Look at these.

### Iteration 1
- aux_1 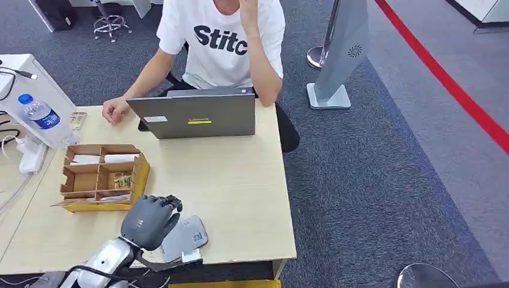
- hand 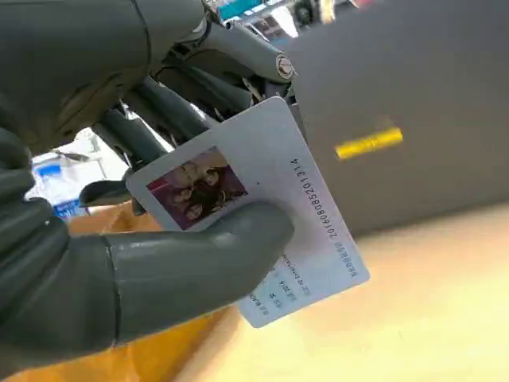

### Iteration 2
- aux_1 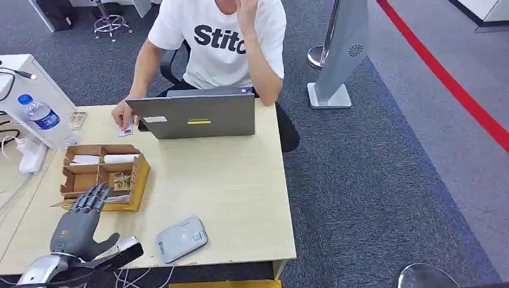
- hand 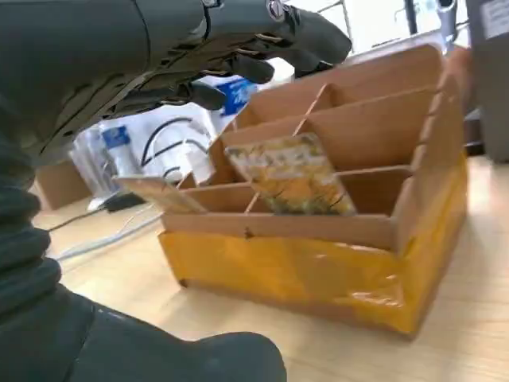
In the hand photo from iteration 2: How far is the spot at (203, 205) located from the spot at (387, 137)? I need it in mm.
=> 144 millimetres
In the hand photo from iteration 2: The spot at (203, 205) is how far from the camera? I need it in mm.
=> 270 millimetres
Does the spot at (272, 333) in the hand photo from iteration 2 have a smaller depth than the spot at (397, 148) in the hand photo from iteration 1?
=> yep
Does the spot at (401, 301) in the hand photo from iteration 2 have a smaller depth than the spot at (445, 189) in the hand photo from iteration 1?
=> yep
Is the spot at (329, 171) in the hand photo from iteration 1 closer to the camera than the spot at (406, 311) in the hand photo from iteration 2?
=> nope
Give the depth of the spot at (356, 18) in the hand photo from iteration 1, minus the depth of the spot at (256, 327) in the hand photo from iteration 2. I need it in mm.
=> 116 millimetres
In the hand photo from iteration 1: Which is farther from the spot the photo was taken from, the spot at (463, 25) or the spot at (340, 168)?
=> the spot at (340, 168)
